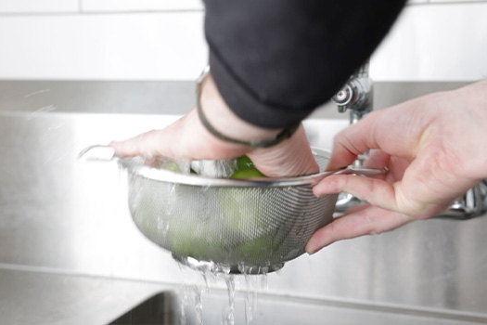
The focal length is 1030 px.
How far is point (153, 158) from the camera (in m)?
0.932
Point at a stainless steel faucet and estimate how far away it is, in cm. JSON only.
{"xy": [362, 107], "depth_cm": 118.7}
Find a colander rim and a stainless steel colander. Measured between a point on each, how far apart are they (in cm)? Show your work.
Colander rim: pixel (223, 182), depth: about 91.8 cm
Stainless steel colander: pixel (226, 213), depth: about 95.9 cm
Difference in the image plane: about 2.9 cm
Depth difference = 95.9 - 91.8 = 4.1 cm
Total distance = sqrt(difference in the image plane^2 + depth difference^2) = sqrt(2.9^2 + 4.1^2) = 5.0 cm
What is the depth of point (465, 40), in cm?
130.6
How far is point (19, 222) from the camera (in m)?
1.457
